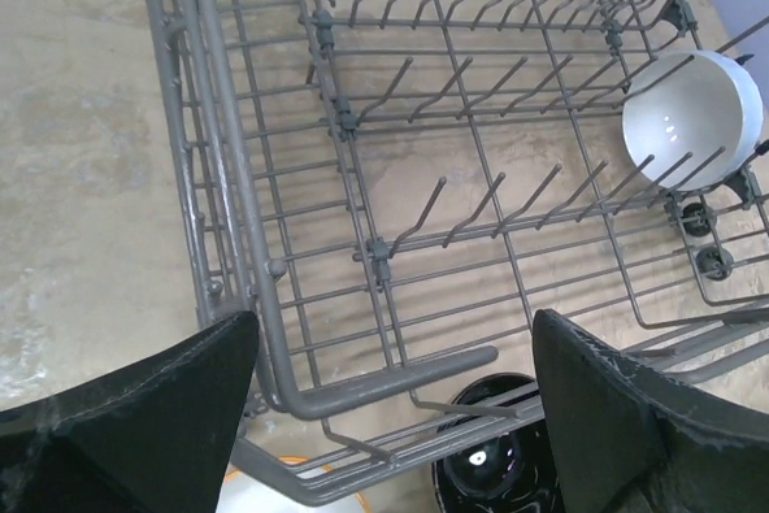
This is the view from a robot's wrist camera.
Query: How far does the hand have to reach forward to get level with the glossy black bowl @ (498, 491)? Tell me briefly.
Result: 2.3 cm from the fingertips.
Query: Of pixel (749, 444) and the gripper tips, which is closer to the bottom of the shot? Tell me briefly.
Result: Pixel (749, 444) is closer to the bottom edge than the gripper tips.
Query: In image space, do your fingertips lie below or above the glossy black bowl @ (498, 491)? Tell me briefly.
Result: In the image, the fingertips are above the glossy black bowl @ (498, 491).
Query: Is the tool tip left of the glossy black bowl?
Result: Yes
